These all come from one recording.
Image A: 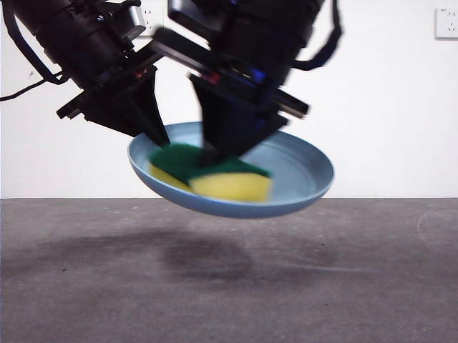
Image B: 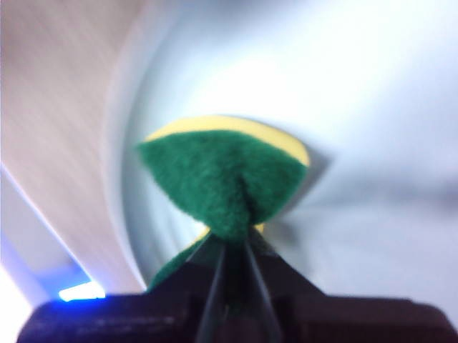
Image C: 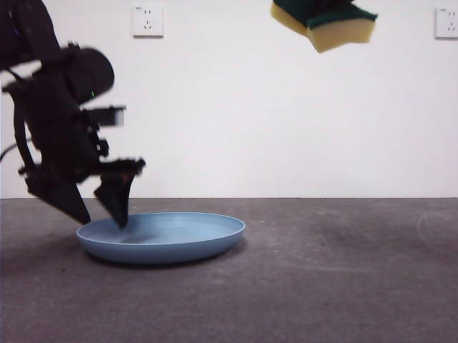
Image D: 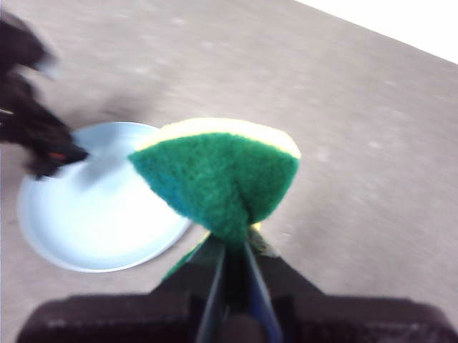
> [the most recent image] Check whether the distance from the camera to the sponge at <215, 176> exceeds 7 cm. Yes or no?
yes
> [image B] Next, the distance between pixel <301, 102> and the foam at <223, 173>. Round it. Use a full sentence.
Measured point to point, pixel <301, 102> and the foam at <223, 173> are 6 cm apart.
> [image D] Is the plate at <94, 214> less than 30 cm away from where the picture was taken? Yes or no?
no
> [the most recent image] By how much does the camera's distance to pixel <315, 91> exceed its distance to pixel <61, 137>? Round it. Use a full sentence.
The offset in depth of pixel <315, 91> relative to pixel <61, 137> is 20 cm.
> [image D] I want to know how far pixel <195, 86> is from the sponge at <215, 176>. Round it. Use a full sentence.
Measured in 3D, the distance from pixel <195, 86> to the sponge at <215, 176> is 45 cm.
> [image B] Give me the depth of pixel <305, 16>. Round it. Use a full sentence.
The image puts pixel <305, 16> at a depth of 15 cm.
